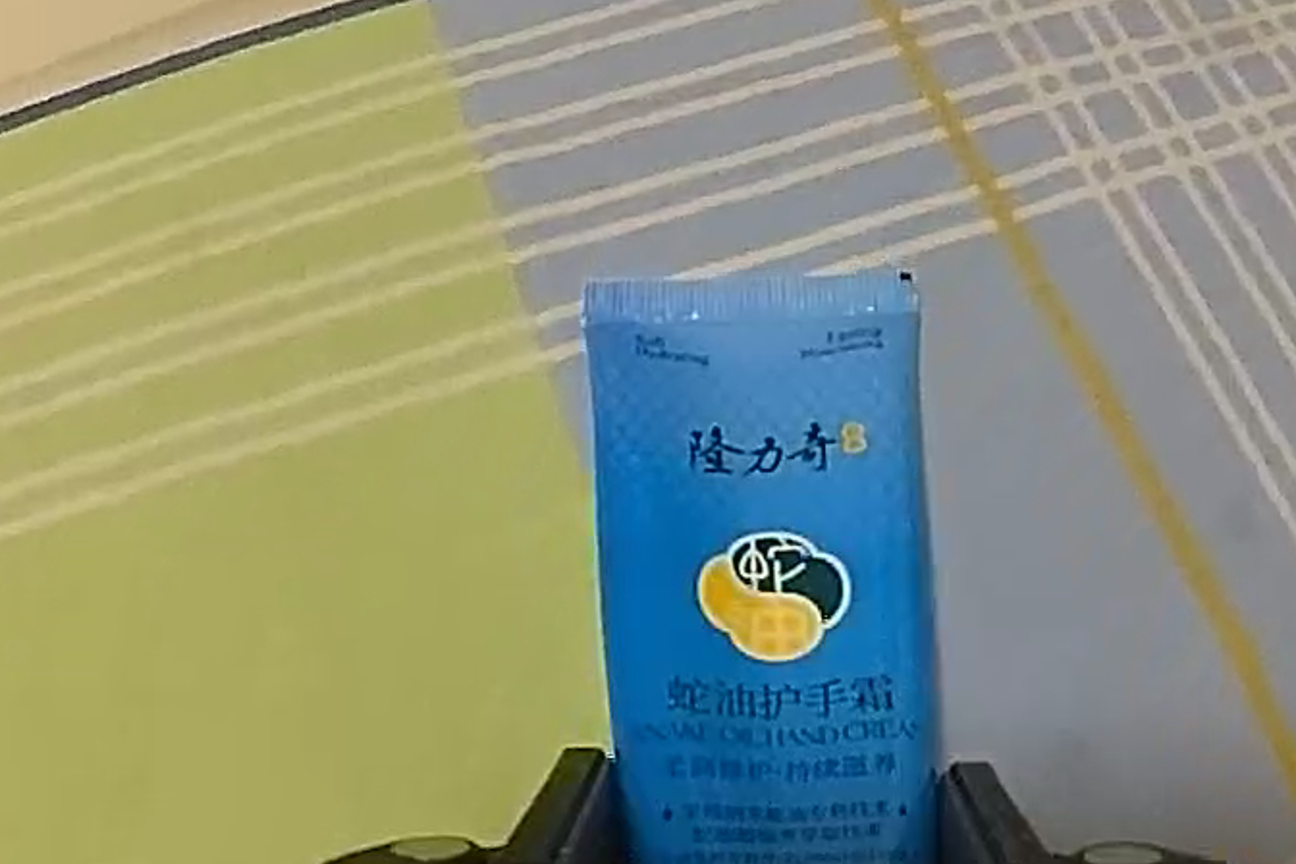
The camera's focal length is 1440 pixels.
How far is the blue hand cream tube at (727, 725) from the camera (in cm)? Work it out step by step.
Real size: about 3.4 cm
Edge pixels: (613, 732), (934, 715)
Size in pixels = sqrt((934 - 613)^2 + (732 - 715)^2) = 321 px
Depth = focal length * real size / size in pixels = 1440 * 3.4 / 321 = 15.3 cm
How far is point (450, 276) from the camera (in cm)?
20.3
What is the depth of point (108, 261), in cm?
20.1
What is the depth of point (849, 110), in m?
0.22
